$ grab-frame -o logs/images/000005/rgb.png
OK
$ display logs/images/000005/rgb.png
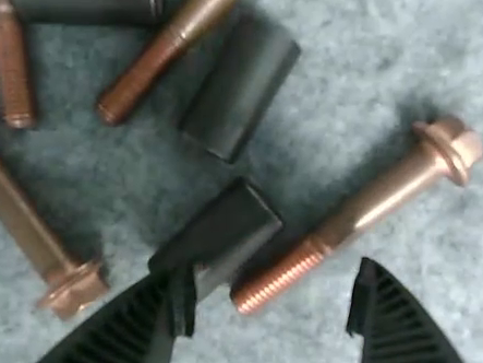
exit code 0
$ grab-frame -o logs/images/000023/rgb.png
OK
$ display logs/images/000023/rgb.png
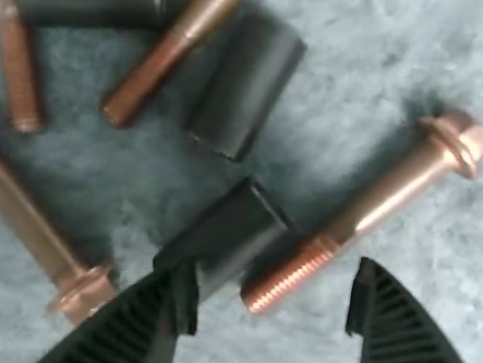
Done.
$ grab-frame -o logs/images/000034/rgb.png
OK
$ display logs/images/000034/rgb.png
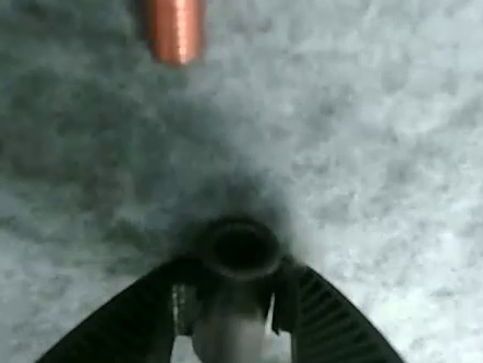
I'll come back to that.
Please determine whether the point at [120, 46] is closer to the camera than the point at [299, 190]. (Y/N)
Y.
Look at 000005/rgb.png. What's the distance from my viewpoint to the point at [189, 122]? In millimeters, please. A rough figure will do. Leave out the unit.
119
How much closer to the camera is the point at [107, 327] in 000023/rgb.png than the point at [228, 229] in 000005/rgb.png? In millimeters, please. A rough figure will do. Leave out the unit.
28
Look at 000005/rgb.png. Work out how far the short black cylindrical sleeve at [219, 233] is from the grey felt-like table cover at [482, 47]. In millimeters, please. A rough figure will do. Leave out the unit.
84
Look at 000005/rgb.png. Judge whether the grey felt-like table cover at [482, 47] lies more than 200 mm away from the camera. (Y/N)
N.
